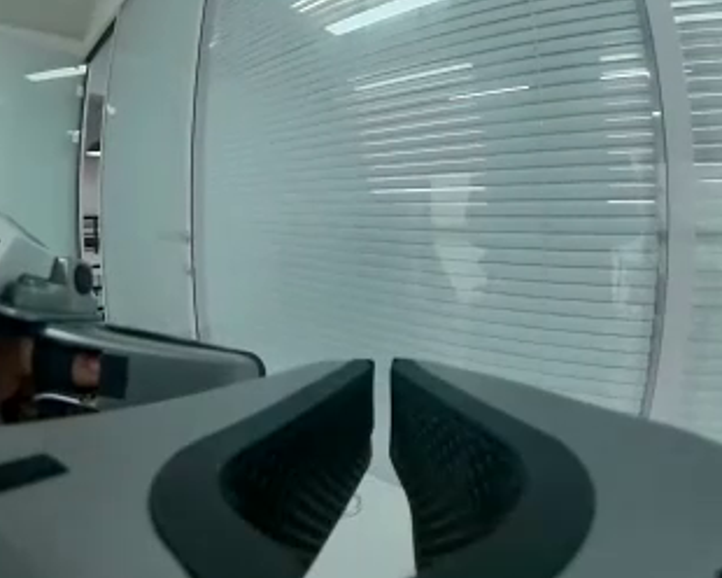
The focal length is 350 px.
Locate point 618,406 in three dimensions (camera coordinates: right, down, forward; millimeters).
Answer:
(352, 185, 431)

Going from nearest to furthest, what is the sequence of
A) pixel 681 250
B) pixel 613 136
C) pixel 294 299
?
pixel 681 250 → pixel 613 136 → pixel 294 299

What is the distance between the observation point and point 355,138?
0.605m

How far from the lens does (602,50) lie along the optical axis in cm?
33.2

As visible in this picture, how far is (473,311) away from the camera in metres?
0.535

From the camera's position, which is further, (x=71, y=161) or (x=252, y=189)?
(x=71, y=161)

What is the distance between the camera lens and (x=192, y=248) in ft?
3.255

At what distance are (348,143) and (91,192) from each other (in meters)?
2.586

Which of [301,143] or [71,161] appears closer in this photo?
[301,143]

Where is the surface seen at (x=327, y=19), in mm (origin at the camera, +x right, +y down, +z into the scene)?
(-83, -548, 589)

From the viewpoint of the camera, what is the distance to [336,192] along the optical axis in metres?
0.654

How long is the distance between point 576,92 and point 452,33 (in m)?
0.224

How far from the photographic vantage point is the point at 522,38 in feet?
1.279

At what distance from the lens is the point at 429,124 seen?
514 millimetres

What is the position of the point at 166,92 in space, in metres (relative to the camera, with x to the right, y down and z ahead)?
(-0.707, -0.650, 1.033)

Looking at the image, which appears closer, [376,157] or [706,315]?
[706,315]

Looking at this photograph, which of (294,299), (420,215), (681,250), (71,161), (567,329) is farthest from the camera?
(71,161)

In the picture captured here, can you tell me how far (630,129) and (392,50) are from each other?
0.414 m

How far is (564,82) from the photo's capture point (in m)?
0.376

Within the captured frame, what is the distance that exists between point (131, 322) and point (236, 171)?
1.008m

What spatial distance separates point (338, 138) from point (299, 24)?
312 mm

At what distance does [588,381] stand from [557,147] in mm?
333

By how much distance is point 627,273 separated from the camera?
0.391 m
